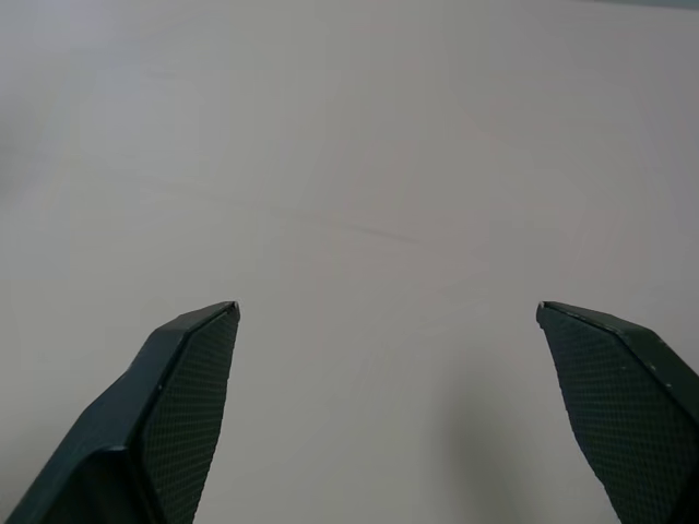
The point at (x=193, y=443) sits 0.072 m from the camera.
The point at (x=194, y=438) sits 0.072 m from the camera.
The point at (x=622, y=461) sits 0.071 m from the camera.
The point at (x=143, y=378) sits 0.064 m from the camera.
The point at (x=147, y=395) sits 0.061 m from the camera.
